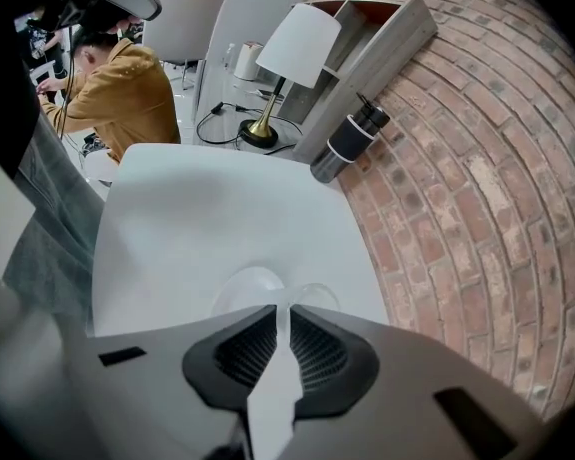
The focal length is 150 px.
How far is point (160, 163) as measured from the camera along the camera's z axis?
0.24 metres

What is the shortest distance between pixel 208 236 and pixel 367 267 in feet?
1.30

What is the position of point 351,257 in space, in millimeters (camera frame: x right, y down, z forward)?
(165, 70, 370)

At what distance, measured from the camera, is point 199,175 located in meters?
0.27

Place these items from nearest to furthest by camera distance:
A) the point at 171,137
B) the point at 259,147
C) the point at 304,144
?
the point at 259,147
the point at 304,144
the point at 171,137

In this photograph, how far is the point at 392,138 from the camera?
32.7 cm

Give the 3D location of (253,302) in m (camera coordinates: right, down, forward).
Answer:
(-0.053, 0.114, 0.220)

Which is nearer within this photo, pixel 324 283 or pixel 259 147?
pixel 324 283

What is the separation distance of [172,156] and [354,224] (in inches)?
19.75

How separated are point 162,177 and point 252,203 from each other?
0.19 metres

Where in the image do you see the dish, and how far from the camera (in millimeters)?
[241, 288], 218 millimeters

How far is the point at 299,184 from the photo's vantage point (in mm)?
396

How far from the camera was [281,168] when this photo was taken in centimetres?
39.1

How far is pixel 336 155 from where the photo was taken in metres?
0.36

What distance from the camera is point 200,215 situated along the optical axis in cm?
23.8

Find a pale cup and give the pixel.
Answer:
(316, 296)

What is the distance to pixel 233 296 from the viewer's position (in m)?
0.21

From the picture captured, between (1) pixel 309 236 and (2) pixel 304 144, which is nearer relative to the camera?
(1) pixel 309 236

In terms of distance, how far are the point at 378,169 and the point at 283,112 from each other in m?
0.47
